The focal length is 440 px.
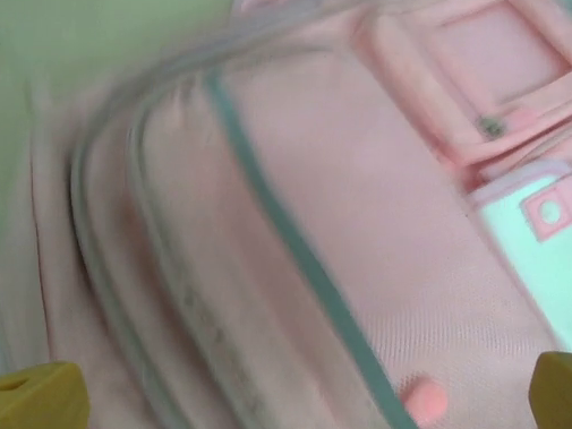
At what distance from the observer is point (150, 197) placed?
19.8cm

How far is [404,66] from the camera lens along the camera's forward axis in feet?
0.823

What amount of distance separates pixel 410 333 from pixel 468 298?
0.038m

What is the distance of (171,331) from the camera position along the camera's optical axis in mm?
194

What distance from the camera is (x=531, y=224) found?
237 mm

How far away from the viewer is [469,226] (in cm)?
22.6

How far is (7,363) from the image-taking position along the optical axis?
0.672ft

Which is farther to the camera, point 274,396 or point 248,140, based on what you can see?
point 248,140

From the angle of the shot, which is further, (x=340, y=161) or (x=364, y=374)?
(x=340, y=161)

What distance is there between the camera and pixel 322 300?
18.5 cm

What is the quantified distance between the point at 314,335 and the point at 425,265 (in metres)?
0.066

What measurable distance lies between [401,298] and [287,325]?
0.054 meters

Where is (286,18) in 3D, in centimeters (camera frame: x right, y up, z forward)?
(0.0, 12.1, 27.2)

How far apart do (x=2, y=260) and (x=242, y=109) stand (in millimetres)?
141

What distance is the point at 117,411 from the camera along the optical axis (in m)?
0.209

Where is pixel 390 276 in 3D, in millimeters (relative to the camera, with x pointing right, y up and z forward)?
(48, -28, 200)

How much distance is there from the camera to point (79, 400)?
3.72 inches

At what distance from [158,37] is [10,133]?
0.115m

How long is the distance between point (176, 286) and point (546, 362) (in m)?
0.143

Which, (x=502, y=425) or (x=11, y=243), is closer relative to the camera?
(x=502, y=425)

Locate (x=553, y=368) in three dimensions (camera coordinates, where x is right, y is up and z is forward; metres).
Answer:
(0.052, -0.030, 0.084)
